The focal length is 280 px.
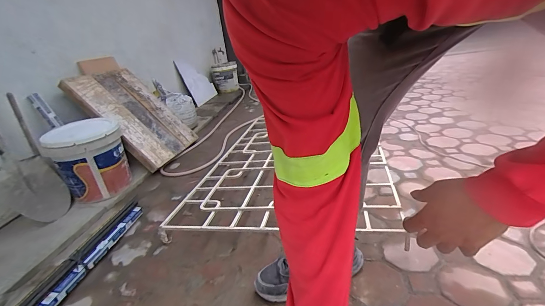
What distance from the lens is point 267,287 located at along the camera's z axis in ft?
2.37

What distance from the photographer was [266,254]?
885 mm

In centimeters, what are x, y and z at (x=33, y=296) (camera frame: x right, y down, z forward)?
(-61.5, 37.0, 72.3)

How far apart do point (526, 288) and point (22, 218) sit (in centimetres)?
169.8

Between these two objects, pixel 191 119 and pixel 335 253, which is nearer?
pixel 335 253

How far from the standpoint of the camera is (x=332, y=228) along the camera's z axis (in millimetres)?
340

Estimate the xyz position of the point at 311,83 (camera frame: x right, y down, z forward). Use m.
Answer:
(0.036, -0.065, 0.264)

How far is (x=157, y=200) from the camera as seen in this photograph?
4.175ft

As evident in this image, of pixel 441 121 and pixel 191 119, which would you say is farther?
pixel 191 119

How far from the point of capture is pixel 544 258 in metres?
0.75

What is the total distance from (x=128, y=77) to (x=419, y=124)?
1868mm

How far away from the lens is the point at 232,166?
153.7 centimetres

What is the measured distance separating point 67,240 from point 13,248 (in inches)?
6.04

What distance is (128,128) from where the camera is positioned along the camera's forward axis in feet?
4.96

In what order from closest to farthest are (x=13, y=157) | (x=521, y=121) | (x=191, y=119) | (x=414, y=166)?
(x=13, y=157), (x=414, y=166), (x=521, y=121), (x=191, y=119)

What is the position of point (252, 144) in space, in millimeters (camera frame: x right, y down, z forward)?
(-119, -49, 1651)

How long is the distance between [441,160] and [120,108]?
1.68m

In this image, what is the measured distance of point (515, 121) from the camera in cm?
156.3

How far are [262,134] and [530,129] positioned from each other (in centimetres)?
145.9

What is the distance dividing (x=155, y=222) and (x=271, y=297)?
62.2cm

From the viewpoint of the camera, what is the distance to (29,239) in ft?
3.36

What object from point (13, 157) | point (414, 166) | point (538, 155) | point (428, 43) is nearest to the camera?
point (538, 155)

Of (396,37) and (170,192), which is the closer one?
(396,37)
